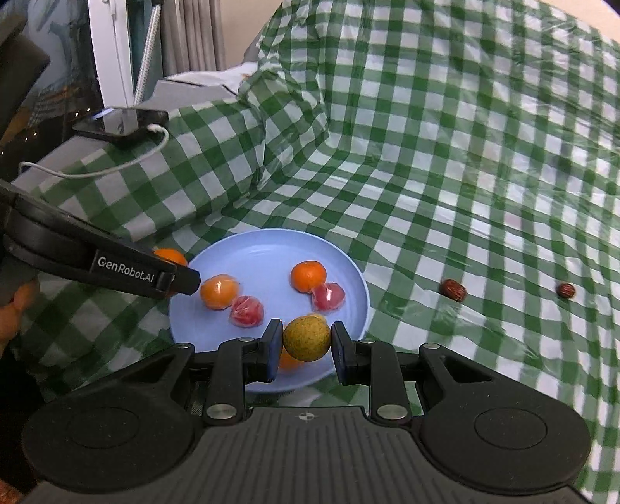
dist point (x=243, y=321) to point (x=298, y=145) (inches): 13.2
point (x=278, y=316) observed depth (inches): 11.2
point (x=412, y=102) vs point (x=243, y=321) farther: point (x=412, y=102)
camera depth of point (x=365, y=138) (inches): 20.0
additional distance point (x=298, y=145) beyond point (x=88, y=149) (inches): 8.9
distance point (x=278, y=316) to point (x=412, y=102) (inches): 17.2
